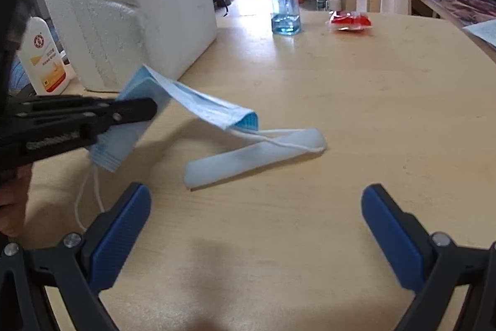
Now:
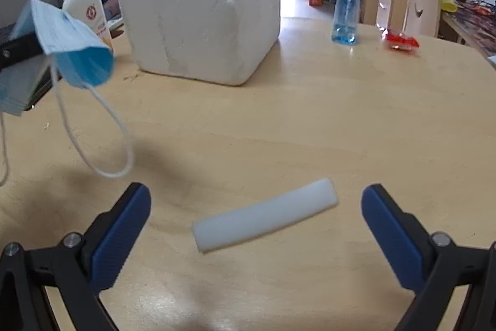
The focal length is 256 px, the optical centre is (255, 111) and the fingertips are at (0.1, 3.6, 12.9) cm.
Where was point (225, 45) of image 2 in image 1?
[138, 54]
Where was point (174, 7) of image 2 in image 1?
[94, 26]
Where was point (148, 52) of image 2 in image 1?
[87, 72]
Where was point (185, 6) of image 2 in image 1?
[101, 23]
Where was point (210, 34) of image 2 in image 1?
[126, 46]
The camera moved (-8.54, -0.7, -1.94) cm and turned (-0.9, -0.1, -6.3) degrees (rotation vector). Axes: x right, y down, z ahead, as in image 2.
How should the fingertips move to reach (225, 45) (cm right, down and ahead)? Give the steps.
Same point in image 1: (138, 54)
Lens distortion: too large to triangulate
Depth ≈ 27.1 cm
Right of the camera ≈ -3.3 cm
Down from the camera ≈ -7.2 cm
From the fingertips = (right, down, depth) - fingertips = (-3.3, -7.2, 27.1) - (0.1, 3.6, 12.9) = (-3.4, -10.8, 14.2) cm
Would closing now pinch that exact spot? no
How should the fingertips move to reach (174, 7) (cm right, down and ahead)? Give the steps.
Same point in image 1: (94, 26)
Lens distortion: too large to triangulate
Depth ≈ 25.9 cm
Right of the camera ≈ -9.0 cm
Down from the camera ≈ -11.6 cm
From the fingertips = (right, down, depth) - fingertips = (-9.0, -11.6, 25.9) - (0.1, 3.6, 12.9) = (-9.1, -15.2, 13.0) cm
Would closing now pinch that exact spot? no
